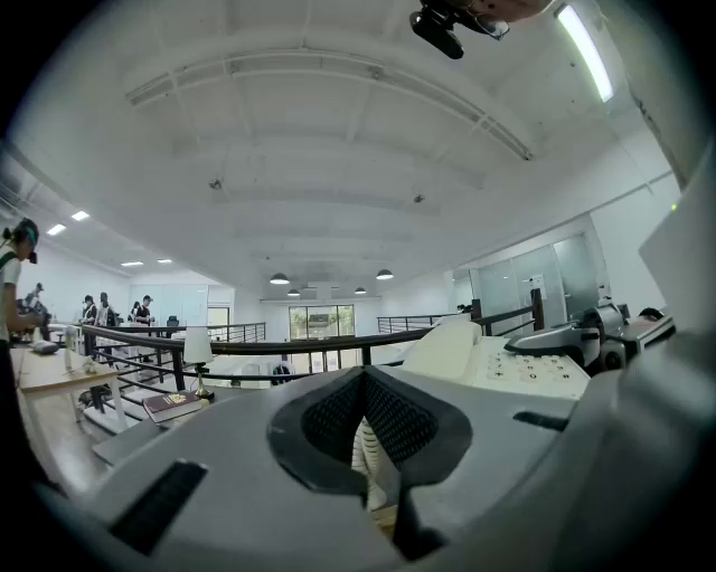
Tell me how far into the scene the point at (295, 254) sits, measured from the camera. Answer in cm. 564.5 cm
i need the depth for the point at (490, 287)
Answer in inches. 190.6 in
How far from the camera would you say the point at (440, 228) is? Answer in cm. 441.8 cm
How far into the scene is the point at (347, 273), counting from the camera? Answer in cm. 745.2 cm
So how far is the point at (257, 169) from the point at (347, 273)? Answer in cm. 540.9 cm
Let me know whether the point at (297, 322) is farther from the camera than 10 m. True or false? false
